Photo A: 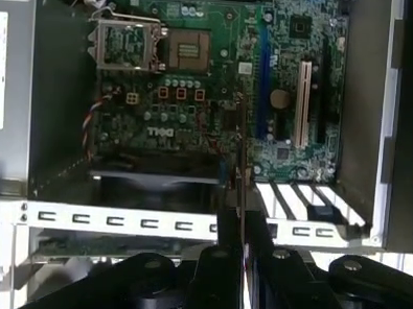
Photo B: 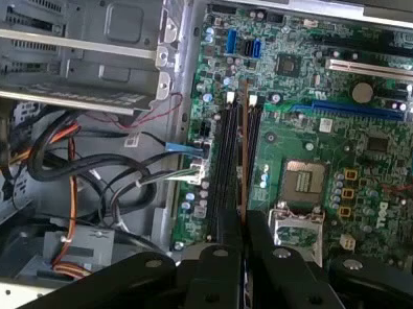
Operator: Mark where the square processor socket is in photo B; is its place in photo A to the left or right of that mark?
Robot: left
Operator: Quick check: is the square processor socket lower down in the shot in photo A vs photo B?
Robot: no
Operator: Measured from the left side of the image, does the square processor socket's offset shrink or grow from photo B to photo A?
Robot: shrink
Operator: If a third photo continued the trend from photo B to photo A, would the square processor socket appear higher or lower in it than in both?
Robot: higher
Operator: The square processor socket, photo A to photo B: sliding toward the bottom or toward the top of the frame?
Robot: toward the bottom
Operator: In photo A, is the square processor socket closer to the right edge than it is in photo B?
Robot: no
